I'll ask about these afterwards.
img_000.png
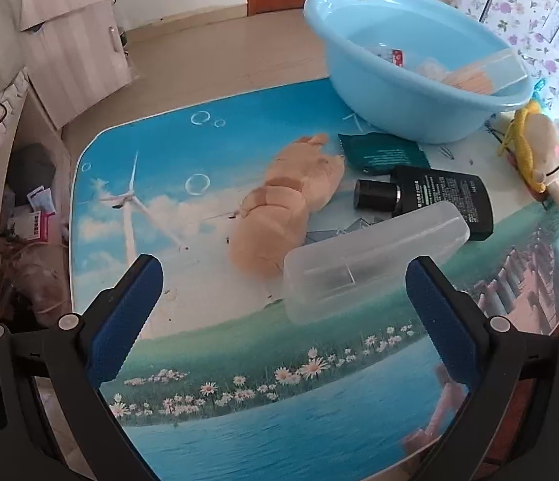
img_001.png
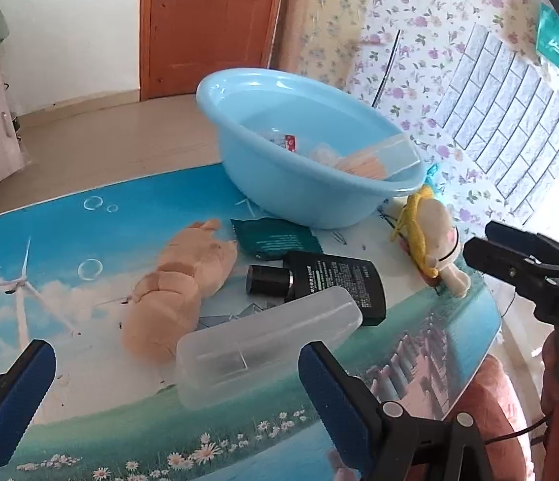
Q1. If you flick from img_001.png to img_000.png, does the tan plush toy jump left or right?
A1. Right.

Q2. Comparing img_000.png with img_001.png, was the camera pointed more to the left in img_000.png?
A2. Yes.

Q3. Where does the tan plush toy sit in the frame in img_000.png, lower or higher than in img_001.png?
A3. Higher.

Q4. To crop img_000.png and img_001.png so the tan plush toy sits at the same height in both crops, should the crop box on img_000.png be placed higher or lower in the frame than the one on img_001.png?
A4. Higher.

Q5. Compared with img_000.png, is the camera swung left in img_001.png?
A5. No.

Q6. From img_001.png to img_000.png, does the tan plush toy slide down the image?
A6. No.

